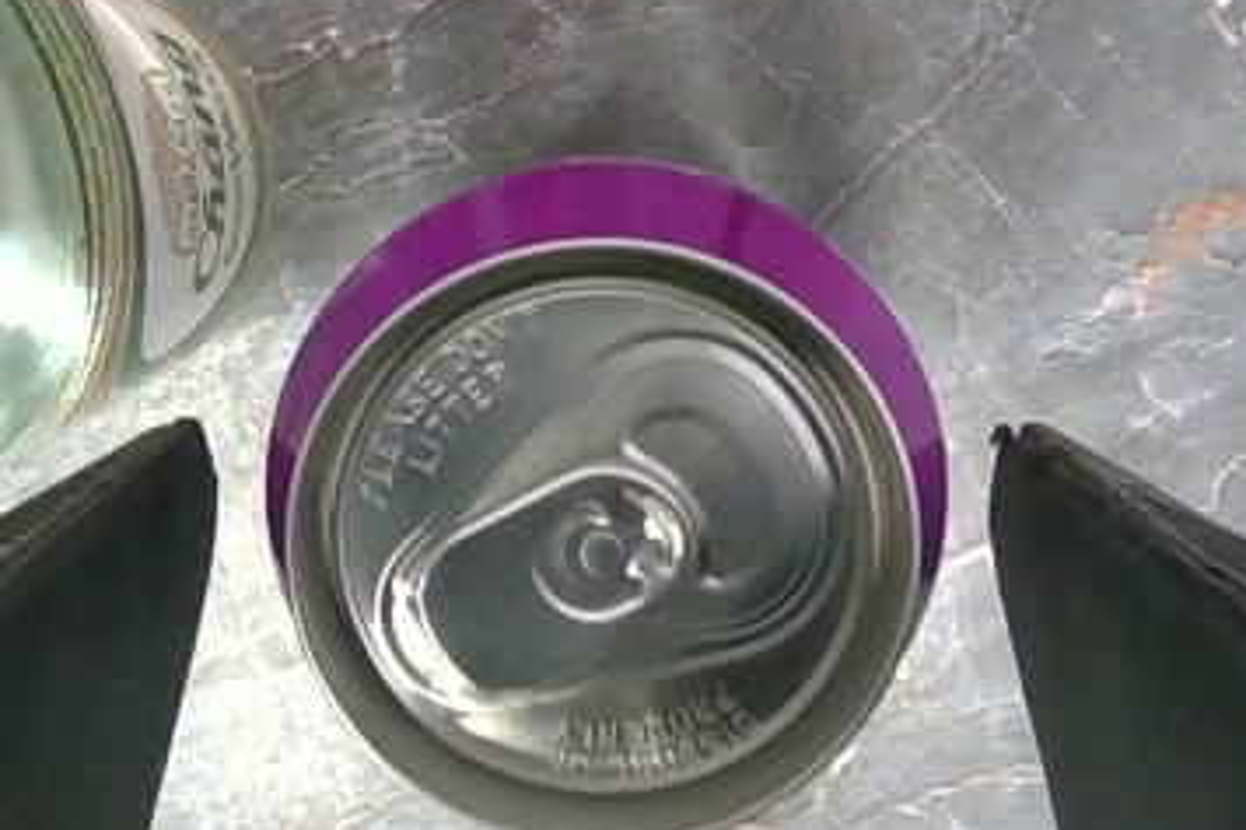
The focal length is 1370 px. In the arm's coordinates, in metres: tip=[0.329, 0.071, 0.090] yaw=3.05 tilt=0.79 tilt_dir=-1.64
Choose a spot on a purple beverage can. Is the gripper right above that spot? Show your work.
Purple beverage can: at (610, 488)
Spot straight below the gripper: (599, 474)
Gap right in the picture ≈ 0.001 m
Gap up in the picture ≈ 0.006 m
Picture right, in the arm's axes = (cos(yaw), sin(yaw)) = (cos(3.05), sin(3.05)) = (-0.996, 0.091)
Picture up, in the arm's axes = (-sin(yaw), cos(yaw)) = (-0.091, -0.996)
Move = gap right × picture right + gap up × picture up = 0.001 × (-0.996, 0.091) + 0.006 × (-0.091, -0.996) = (-0.002, -0.006) m
Target = tip + move = (0.329, 0.071) + (-0.002, -0.006) = (0.327, 0.065) m
Length of the move = √((-0.002)² + (-0.006)²) = 0.006 m
Lined up (within 0.02 m)? 0.006 < 0.02, so yes
